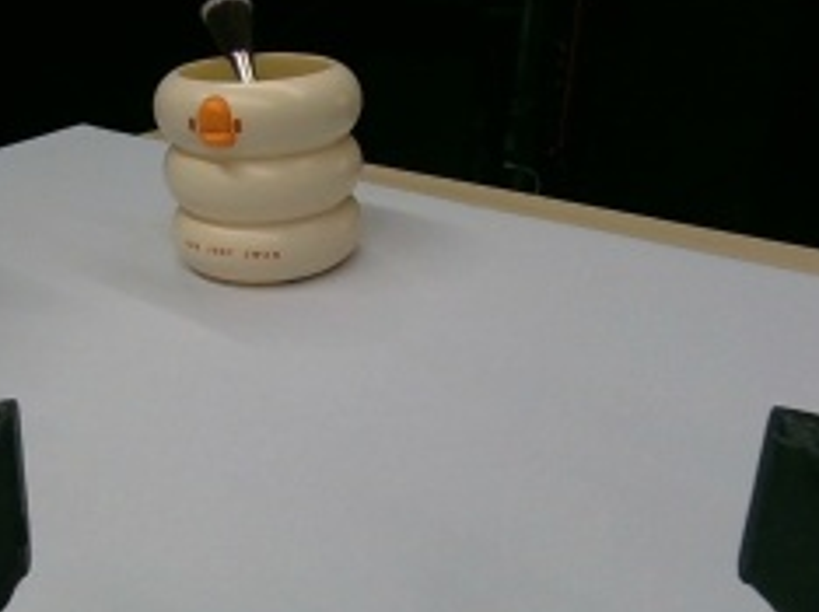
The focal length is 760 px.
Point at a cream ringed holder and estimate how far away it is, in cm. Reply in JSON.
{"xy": [260, 169], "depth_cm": 35.5}
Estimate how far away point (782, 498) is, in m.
0.08
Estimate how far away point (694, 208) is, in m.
1.48
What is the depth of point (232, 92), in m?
0.34
